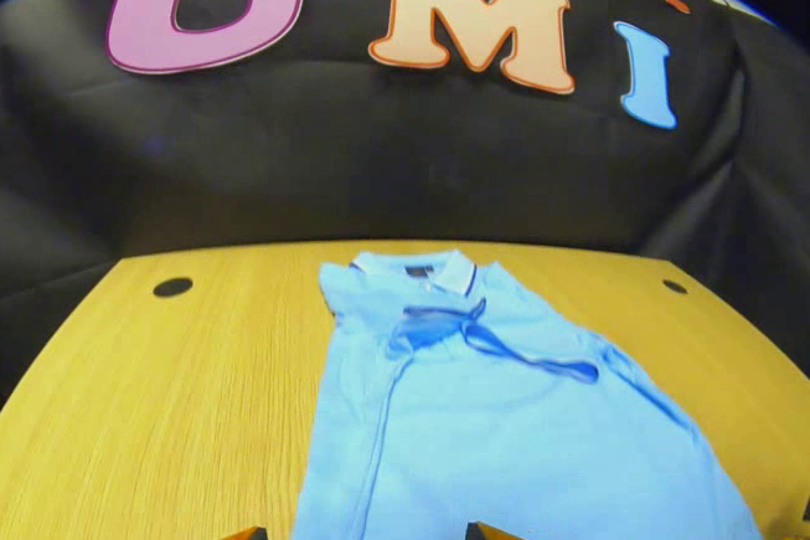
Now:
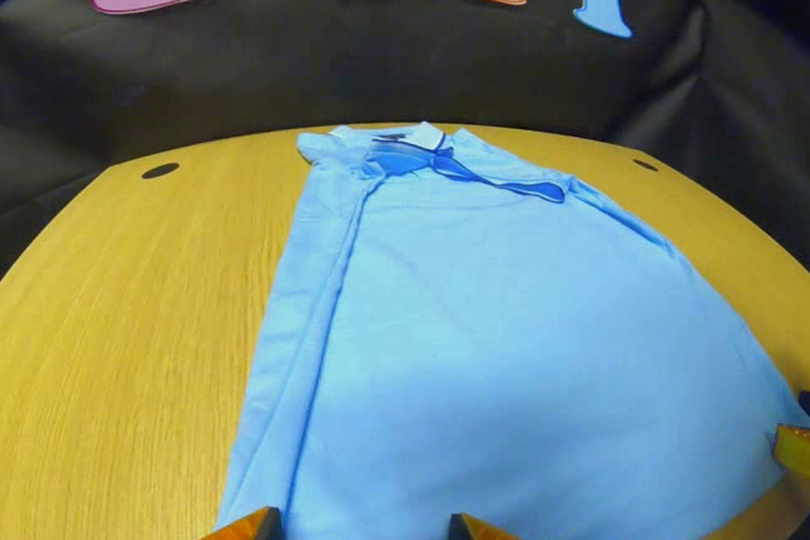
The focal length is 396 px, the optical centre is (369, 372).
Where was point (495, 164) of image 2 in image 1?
[528, 323]
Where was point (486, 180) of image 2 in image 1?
[519, 355]
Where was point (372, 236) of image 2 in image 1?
[397, 459]
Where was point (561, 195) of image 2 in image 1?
[594, 373]
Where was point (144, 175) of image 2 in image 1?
[162, 286]
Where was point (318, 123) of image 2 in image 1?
[342, 238]
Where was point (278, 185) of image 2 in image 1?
[297, 346]
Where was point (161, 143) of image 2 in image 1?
[177, 241]
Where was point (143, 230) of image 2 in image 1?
[150, 392]
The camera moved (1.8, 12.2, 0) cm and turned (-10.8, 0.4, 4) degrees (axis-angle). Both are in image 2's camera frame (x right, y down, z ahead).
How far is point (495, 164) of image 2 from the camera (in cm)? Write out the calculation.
Match in image 1: (528, 323)
Lens distortion: too large to triangulate
Estimated depth: about 37.7 cm
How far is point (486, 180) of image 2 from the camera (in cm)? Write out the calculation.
Match in image 1: (519, 355)
Lens distortion: too large to triangulate
Estimated depth: about 33.7 cm
